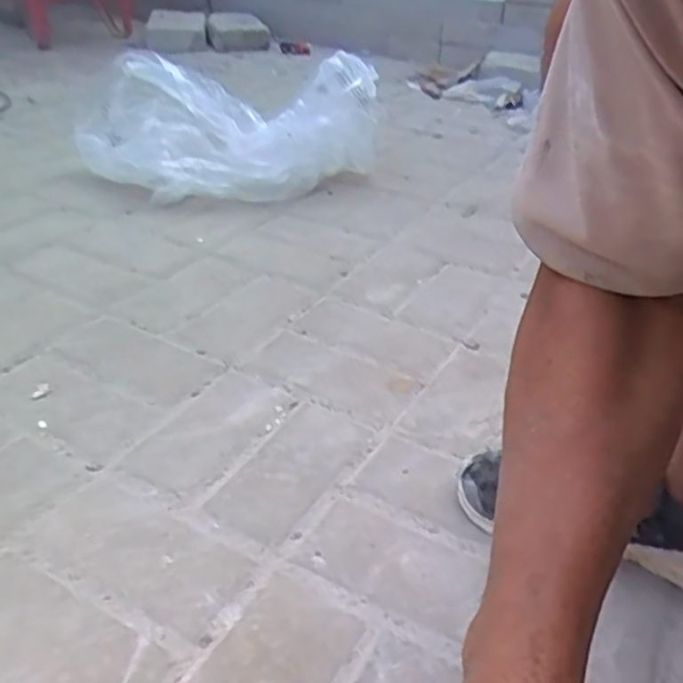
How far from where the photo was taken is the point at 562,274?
1.231 ft

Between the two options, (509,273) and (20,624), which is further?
(509,273)

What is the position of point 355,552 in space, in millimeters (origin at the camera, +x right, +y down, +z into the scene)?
(12, 190, 624)

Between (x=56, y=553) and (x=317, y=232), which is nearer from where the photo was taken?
(x=56, y=553)

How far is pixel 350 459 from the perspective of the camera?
728 millimetres

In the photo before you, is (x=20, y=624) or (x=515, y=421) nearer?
(x=515, y=421)

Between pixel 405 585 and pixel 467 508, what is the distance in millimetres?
102

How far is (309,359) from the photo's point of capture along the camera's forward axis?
0.870 meters

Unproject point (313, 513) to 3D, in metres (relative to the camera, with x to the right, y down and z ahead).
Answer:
(-0.027, 0.164, 0.662)

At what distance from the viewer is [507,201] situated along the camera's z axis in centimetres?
134.0

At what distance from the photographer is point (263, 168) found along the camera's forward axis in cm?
127.5

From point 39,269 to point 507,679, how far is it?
0.924 metres

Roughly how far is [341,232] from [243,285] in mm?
272

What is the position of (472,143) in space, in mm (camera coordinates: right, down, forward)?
(320, -482, 1693)

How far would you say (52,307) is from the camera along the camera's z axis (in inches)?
37.03

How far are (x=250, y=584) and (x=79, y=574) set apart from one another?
14.4cm

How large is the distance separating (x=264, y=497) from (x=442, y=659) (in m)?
0.227

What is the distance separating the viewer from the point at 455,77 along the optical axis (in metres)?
2.140

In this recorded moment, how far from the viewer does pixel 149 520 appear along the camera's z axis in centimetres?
63.8

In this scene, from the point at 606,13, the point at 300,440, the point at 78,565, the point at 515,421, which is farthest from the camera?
the point at 300,440

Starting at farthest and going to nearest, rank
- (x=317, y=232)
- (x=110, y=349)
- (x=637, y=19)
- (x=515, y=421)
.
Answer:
(x=317, y=232) > (x=110, y=349) > (x=515, y=421) > (x=637, y=19)

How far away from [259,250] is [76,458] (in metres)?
0.511

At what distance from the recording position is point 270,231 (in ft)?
3.910
